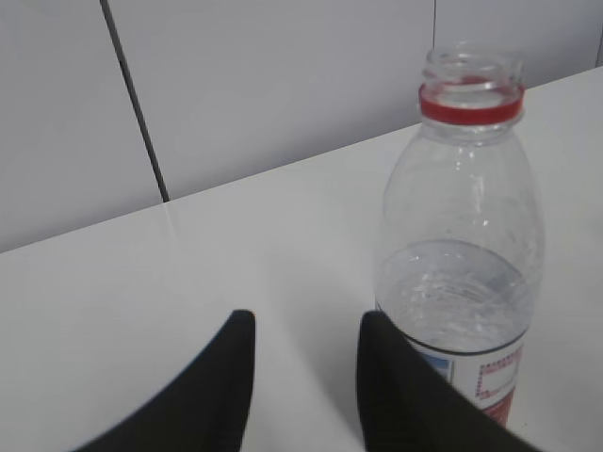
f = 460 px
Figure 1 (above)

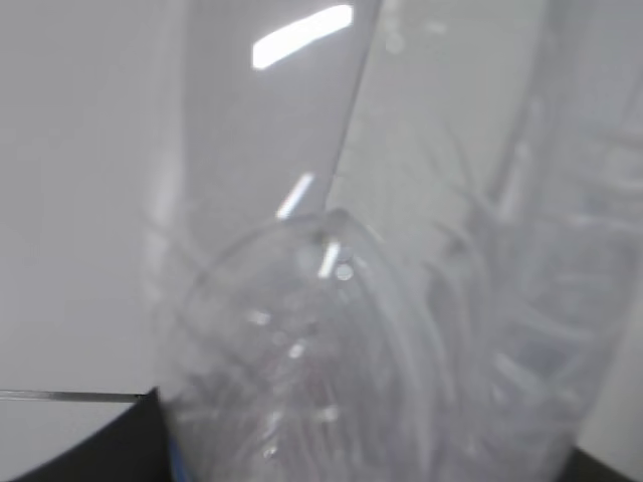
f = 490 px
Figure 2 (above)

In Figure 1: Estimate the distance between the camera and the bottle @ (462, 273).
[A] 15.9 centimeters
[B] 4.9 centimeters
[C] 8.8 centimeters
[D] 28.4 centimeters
[A] 15.9 centimeters
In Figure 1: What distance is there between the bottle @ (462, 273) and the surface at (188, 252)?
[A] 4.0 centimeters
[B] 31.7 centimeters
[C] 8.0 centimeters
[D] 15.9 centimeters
[B] 31.7 centimeters
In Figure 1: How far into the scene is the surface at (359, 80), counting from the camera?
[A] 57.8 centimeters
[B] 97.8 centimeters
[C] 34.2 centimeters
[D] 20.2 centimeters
[A] 57.8 centimeters
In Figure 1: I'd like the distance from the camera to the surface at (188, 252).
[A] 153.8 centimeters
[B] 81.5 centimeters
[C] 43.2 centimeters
[C] 43.2 centimeters
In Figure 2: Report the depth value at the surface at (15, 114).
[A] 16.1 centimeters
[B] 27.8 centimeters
[B] 27.8 centimeters
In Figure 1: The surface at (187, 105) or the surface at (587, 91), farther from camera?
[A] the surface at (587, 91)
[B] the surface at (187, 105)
[A] the surface at (587, 91)
